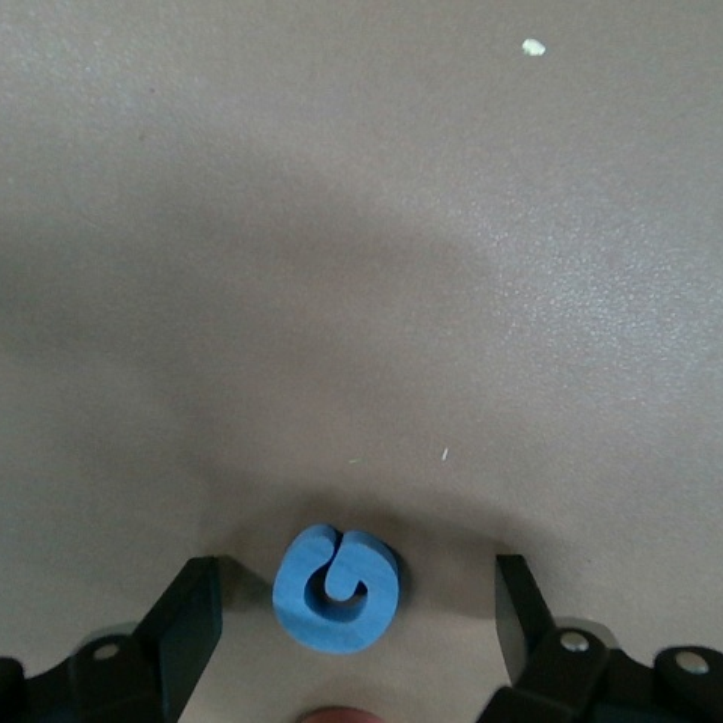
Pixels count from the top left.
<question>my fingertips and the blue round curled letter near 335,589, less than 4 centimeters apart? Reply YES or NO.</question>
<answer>YES.</answer>
